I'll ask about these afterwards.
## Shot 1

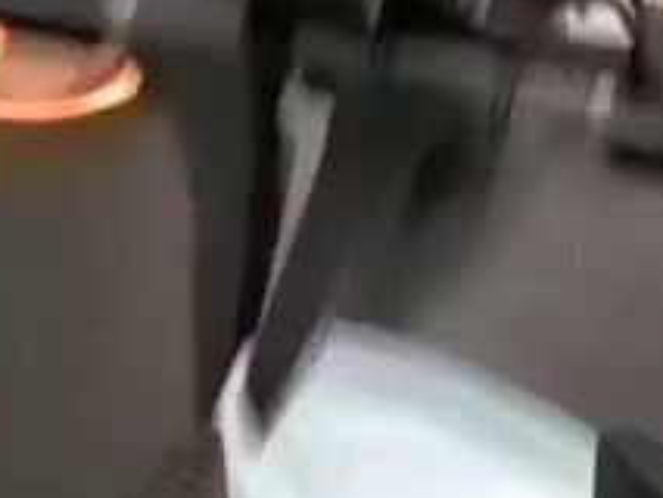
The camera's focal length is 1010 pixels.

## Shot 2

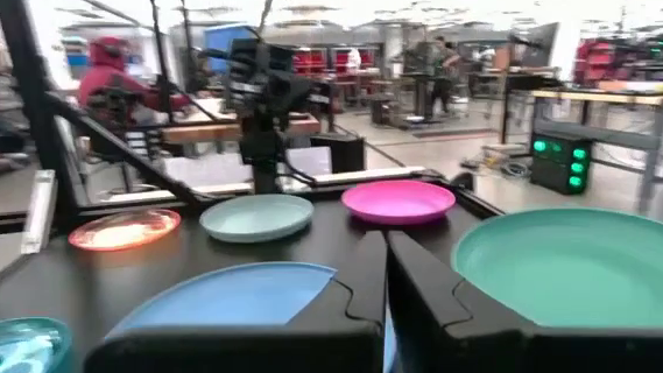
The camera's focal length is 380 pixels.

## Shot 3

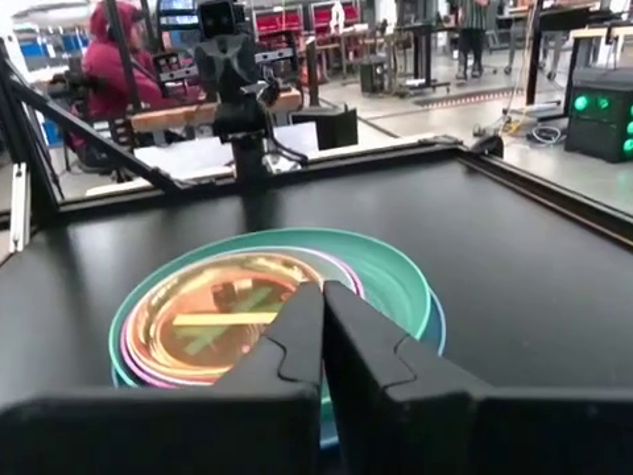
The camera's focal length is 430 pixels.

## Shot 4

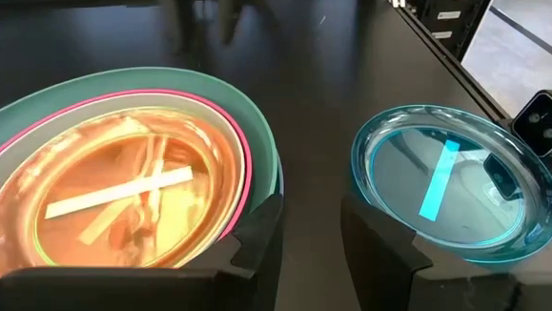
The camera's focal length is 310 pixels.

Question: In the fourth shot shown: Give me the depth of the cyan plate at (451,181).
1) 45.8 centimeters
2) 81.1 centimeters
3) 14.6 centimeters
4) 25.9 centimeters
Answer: 4

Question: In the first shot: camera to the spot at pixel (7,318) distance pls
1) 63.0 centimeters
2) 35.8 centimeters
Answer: 2

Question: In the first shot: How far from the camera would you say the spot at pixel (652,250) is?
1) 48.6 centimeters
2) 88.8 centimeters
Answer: 1

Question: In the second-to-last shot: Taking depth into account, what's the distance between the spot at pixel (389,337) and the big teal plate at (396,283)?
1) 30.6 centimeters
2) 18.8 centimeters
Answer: 1

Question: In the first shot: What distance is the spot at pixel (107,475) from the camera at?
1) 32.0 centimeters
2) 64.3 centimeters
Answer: 1

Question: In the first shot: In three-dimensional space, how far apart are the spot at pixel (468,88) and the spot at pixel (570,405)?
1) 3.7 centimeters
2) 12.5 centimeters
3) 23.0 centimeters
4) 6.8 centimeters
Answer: 3

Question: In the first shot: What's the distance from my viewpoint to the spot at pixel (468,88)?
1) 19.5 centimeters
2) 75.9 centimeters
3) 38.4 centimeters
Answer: 1

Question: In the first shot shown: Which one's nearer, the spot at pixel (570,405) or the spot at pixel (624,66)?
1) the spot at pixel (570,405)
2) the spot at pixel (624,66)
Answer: 2

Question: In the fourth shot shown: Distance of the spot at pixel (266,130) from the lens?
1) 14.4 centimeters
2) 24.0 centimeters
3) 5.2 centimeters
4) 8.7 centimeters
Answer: 2

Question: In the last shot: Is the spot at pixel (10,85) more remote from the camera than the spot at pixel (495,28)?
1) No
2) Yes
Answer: 1

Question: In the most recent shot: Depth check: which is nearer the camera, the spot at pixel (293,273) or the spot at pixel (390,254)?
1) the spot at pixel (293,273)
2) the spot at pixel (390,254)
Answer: 2

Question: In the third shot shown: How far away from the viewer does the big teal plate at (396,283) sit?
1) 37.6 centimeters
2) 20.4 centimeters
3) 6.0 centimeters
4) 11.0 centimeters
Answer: 1

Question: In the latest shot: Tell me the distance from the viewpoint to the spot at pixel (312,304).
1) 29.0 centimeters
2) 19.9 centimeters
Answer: 2

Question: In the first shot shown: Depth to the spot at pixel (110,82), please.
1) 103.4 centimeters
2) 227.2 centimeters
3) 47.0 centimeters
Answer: 3

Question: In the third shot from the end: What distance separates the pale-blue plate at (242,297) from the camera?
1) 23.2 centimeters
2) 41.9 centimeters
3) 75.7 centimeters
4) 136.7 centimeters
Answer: 2

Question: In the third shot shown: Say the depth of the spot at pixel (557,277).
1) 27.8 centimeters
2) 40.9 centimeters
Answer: 2

